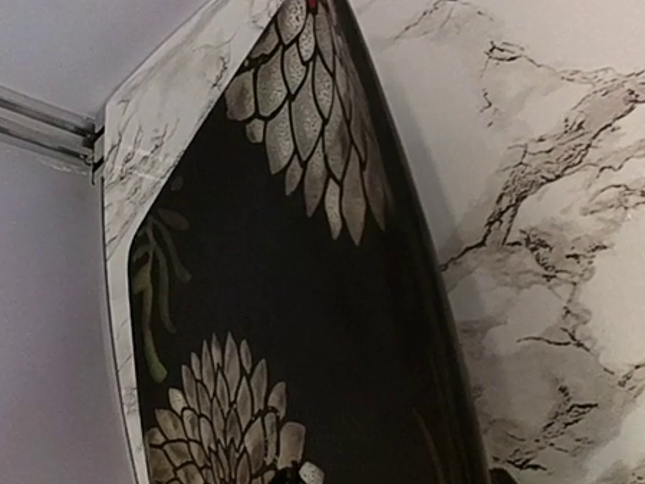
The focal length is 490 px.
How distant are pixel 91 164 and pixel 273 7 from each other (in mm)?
229

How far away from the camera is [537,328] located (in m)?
0.133

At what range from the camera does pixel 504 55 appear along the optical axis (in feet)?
0.507

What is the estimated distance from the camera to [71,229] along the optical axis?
0.366m

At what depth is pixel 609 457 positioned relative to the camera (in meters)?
0.112

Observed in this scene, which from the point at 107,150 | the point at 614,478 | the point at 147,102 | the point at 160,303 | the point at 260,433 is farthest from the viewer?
the point at 107,150

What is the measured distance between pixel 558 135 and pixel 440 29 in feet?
0.218

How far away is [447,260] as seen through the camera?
0.509 ft

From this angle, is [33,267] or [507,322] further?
[33,267]

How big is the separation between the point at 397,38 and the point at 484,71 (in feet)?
0.144

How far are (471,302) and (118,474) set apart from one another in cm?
28.8

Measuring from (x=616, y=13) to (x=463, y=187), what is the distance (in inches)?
3.29

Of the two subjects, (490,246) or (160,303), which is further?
(160,303)

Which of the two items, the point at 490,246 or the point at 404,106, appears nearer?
the point at 490,246

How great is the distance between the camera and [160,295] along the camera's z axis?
8.30 inches

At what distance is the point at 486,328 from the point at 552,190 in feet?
0.157

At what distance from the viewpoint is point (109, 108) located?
1.082ft

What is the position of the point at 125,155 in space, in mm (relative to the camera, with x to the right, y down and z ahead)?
(-129, -55, 297)

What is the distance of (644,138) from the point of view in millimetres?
121

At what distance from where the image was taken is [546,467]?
123mm

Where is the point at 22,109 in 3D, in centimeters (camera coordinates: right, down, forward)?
(-24.7, -10.5, 33.6)

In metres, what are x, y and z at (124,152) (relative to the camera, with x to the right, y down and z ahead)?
(-0.132, -0.058, 0.300)

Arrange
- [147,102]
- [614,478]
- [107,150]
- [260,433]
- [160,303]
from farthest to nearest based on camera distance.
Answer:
1. [107,150]
2. [147,102]
3. [160,303]
4. [260,433]
5. [614,478]
